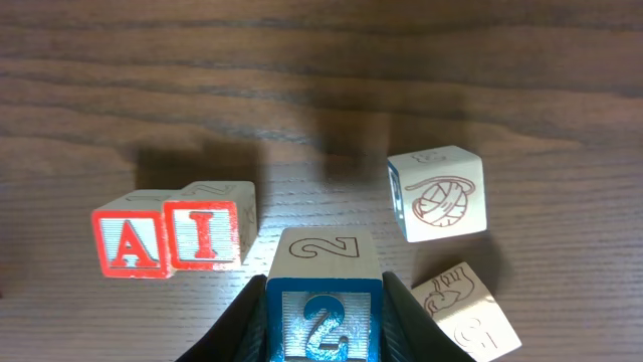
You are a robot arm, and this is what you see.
> Let me know the depth of the surface at (x=431, y=43). Give it in millimetres. Reply in plain English.
136 mm from the camera.
> What is the distance between the camera and the surface at (x=270, y=66) (millimetres)? Reply in plain English.
Estimated at 141 mm.
> Work out how far the surface at (x=257, y=95) is from the camera's viewpoint. Give it in millimetres. Reply in plain English.
Maybe 144 mm.
> the depth at the surface at (x=336, y=128) (millimetres)? Reply in plain English.
About 146 mm from the camera.
> How far is the surface at (x=194, y=157) from me, looking through this camera (millimetres)? Reply in plain English.
The camera is 152 mm from the surface at (x=194, y=157).
> Find out if the surface at (x=287, y=58) is farther than 60 mm from the camera
Yes
> Depth estimate for the surface at (x=125, y=205), please. Give it in millimetres. Reply in plain English.
Maybe 133 mm.
